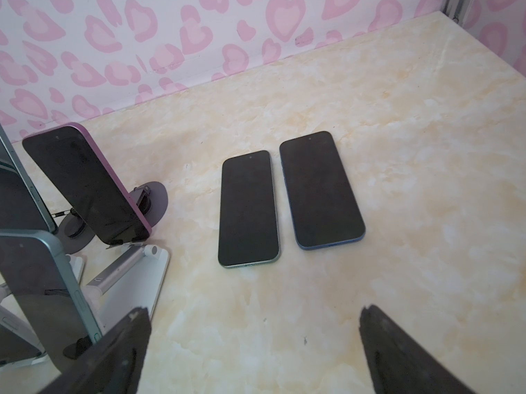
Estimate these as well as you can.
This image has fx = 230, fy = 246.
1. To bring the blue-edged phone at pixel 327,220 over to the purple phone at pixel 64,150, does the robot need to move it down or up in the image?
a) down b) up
b
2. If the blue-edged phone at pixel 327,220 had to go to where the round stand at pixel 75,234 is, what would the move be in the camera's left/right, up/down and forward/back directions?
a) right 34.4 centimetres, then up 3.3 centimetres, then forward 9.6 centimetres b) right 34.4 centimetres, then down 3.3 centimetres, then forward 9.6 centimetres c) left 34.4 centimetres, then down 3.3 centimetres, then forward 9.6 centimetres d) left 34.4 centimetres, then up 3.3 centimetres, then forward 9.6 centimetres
c
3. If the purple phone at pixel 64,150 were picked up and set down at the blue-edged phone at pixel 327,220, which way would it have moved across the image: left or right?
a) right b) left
a
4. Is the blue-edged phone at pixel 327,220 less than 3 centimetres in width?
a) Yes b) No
b
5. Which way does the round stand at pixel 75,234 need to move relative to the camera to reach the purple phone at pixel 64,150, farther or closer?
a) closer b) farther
a
